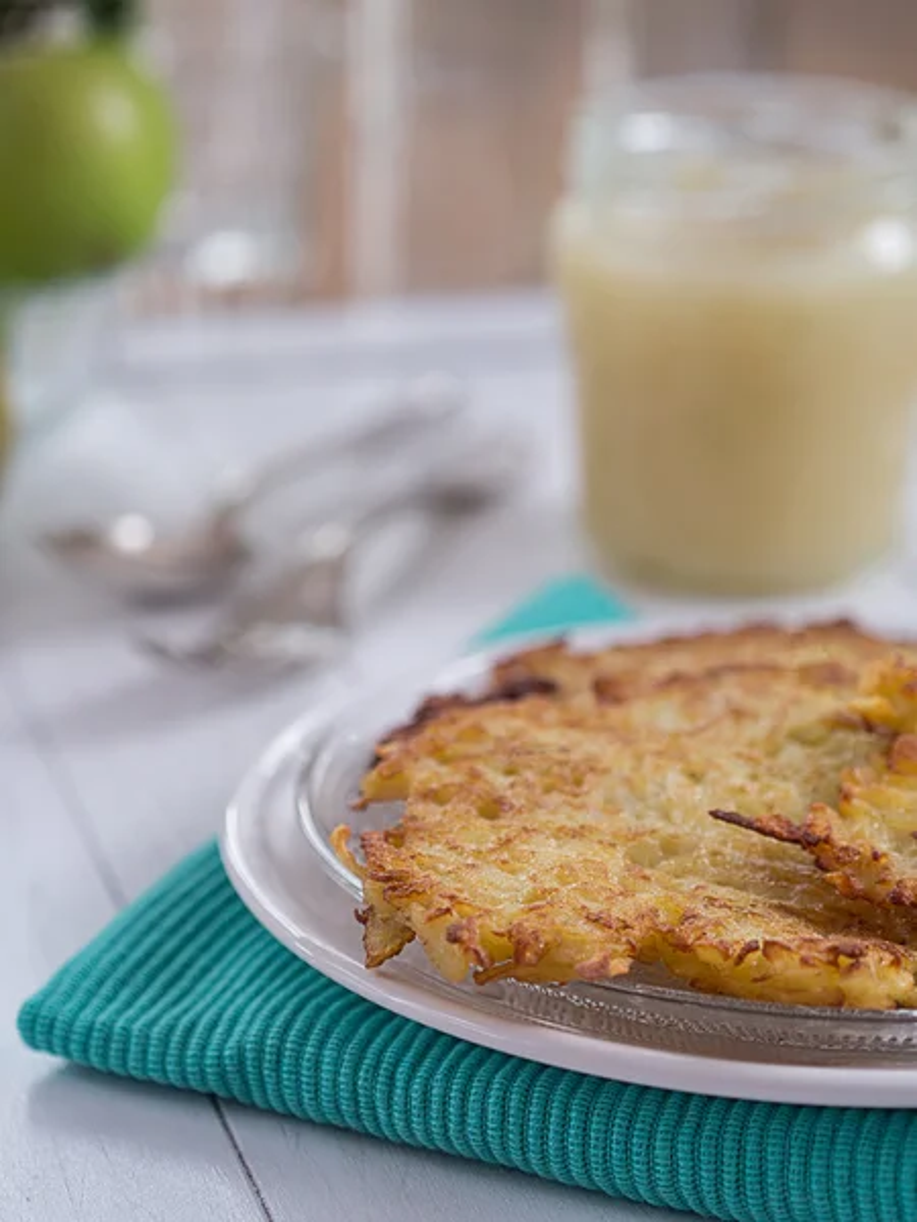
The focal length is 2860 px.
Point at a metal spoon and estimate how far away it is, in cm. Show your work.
Position in the image: (219, 526)
Opposite edges: (96, 579), (463, 392)
Size in the image = sqrt((463 - 96)**2 + (579 - 392)**2) = 412 px
Real size ~ 12.0 cm
Distance = focal length * real size / size in the image = 2860 * 12.0 / 412 = 83.3 cm
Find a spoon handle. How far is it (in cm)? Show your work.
Position in the image: (367, 436)
Opposite edges: (217, 506), (461, 387)
Size in the image = sqrt((461 - 217)**2 + (506 - 387)**2) = 271 px
Real size ~ 8.5 cm
Distance = focal length * real size / size in the image = 2860 * 8.5 / 271 = 89.7 cm
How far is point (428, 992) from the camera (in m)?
0.57
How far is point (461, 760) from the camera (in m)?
0.62
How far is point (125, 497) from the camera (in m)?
0.92
